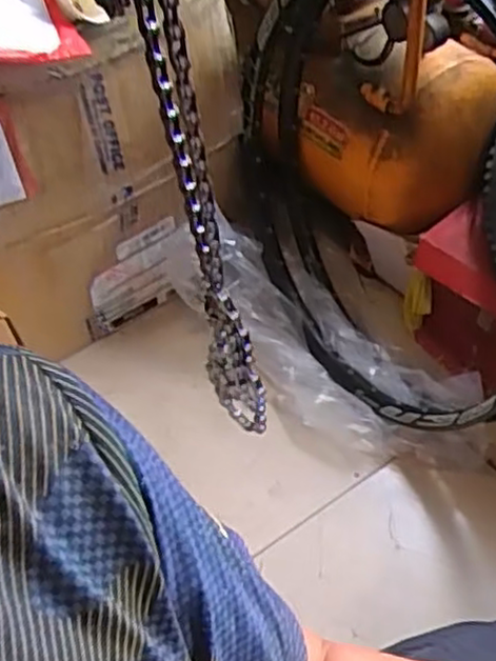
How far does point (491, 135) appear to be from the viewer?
105.2cm

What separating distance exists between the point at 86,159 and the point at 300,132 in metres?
0.340

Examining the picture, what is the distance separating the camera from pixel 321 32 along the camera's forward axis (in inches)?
45.00

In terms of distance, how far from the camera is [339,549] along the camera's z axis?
98.8 cm

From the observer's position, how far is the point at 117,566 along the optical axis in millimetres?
282

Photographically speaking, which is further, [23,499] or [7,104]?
[7,104]

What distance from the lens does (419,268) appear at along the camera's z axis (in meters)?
1.104

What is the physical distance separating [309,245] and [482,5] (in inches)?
20.39

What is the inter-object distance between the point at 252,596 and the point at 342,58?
0.956 m

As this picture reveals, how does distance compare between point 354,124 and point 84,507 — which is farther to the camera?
point 354,124

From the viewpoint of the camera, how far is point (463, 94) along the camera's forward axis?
1044 millimetres

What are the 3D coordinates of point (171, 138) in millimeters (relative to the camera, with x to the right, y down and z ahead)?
(-35, -88, 365)

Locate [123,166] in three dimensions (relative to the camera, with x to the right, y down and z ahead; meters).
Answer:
(-0.159, -0.210, 1.025)

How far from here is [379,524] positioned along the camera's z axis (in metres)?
1.001

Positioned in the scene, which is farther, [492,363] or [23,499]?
[492,363]

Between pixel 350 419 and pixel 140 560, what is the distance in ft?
2.683

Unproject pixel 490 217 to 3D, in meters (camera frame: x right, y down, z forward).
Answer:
(0.342, -0.159, 1.070)

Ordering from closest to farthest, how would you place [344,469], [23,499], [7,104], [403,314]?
[23,499]
[7,104]
[344,469]
[403,314]

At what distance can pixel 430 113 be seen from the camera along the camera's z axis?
1.073 meters

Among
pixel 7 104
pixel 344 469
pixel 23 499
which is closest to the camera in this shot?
pixel 23 499

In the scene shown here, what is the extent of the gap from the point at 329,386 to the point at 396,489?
189mm

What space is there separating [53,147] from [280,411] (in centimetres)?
46.8

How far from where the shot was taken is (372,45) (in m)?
1.092
